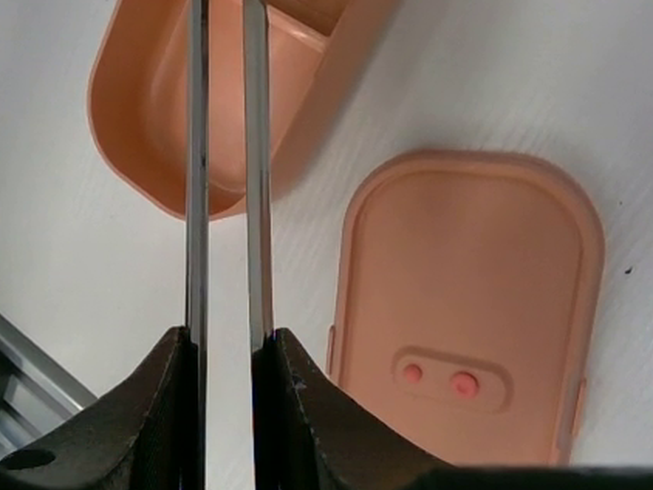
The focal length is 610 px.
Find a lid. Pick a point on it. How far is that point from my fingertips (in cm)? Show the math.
Where the fingertips would meet: pixel (230, 338), depth ≈ 14.9 cm
Lid: pixel (471, 269), depth ≈ 24.2 cm
Forward = object depth − fingertip depth = 24.2 − 14.9 = 9.3 cm
Right of the fingertips ≈ 9.4 cm
Down from the fingertips ≈ -1.5 cm
Total distance = √(forward² + right² + down²) = √(9.3² + 9.4² + (-1.5)²) = 13.3 cm
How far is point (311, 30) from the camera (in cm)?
25.4
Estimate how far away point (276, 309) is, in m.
0.296
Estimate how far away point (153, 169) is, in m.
0.295
